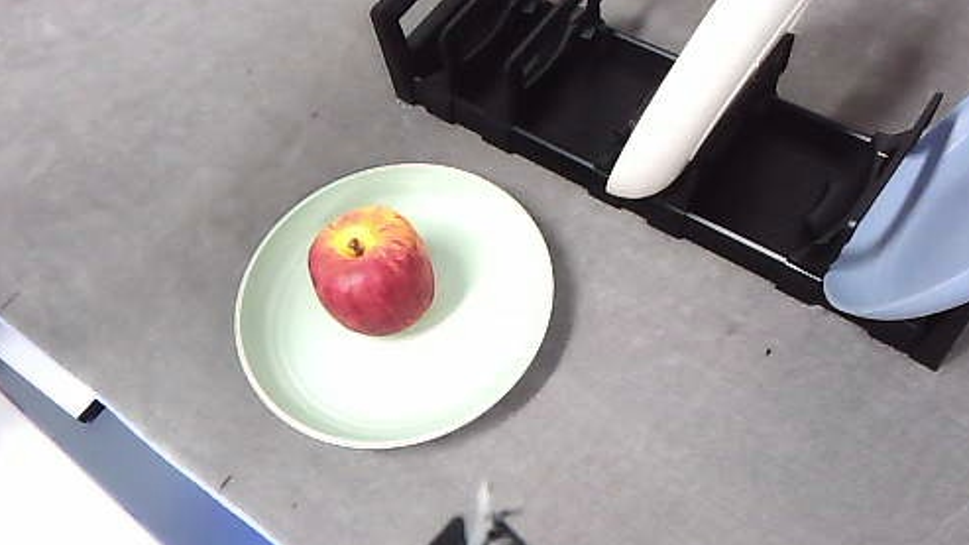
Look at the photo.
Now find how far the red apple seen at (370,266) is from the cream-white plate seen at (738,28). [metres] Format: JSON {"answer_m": 0.224}
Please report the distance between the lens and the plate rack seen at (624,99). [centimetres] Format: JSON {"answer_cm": 60.5}
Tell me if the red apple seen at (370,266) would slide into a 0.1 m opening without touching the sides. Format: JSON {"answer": true}
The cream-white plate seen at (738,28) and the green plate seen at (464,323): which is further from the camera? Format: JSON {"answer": "green plate"}
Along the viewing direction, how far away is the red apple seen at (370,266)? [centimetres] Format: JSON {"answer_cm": 49.8}
